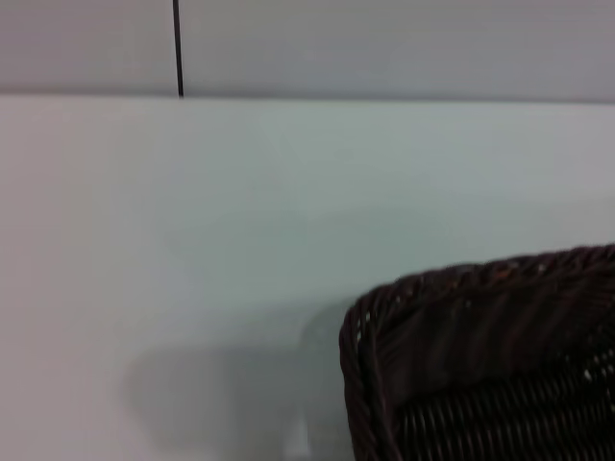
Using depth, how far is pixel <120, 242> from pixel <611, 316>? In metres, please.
Best guess: 0.326 metres.
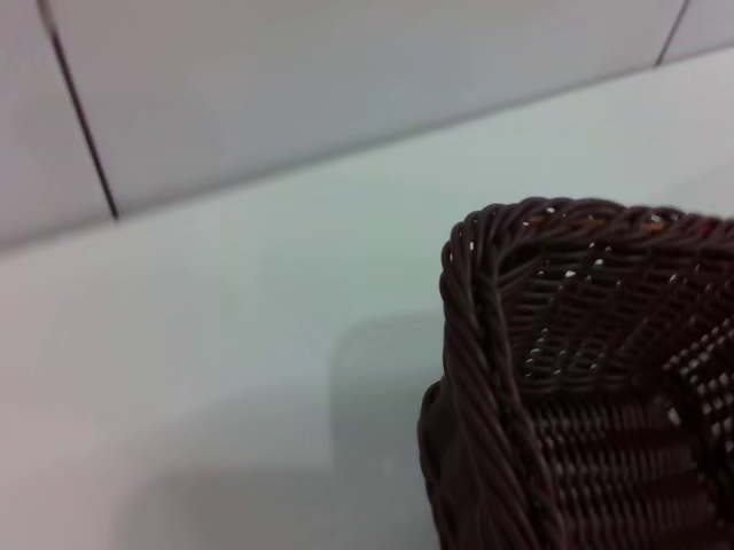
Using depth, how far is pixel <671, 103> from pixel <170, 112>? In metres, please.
Best guess: 0.357 metres.
